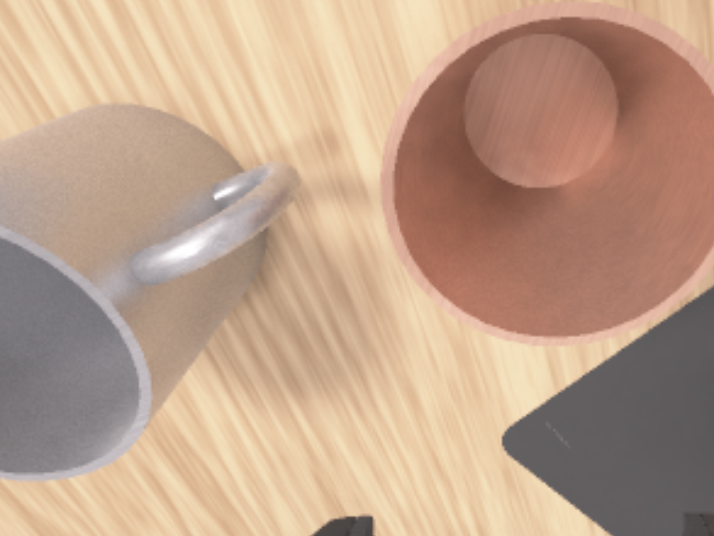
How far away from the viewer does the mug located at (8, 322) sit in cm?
~24.1 cm
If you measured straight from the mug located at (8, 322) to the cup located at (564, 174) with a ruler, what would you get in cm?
~20.1 cm
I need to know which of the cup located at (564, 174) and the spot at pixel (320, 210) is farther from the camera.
the spot at pixel (320, 210)
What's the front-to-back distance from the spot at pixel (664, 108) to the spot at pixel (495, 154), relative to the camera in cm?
~5.9 cm
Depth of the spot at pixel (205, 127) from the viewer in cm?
~23.3 cm
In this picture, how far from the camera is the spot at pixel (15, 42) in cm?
~23.4 cm
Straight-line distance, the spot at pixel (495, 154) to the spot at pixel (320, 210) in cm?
~7.2 cm
